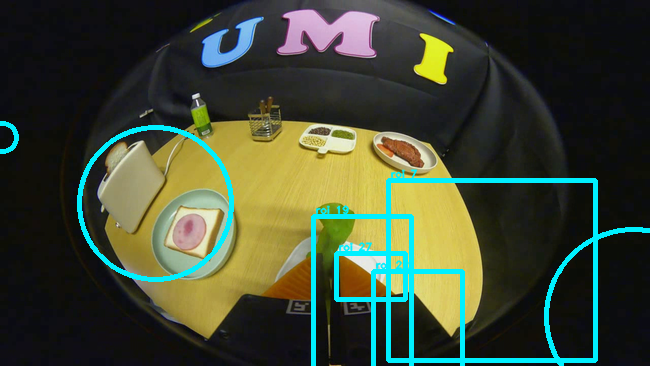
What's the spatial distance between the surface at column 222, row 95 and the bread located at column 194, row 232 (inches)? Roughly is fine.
29
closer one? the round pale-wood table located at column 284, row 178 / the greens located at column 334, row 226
greens
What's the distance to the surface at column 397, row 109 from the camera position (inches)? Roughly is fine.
22
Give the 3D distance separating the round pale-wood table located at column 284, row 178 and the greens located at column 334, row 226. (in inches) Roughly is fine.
10
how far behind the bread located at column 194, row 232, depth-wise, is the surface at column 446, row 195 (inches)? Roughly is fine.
6
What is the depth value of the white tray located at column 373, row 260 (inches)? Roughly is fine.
8
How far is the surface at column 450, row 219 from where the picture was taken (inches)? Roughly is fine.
12
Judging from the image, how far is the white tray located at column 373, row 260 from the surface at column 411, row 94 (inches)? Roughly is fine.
27
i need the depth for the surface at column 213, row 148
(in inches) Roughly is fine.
17
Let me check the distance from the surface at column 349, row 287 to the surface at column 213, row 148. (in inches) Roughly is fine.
23
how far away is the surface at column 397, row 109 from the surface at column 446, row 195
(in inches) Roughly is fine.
18
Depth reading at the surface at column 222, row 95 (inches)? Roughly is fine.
21
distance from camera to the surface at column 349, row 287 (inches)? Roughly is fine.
3
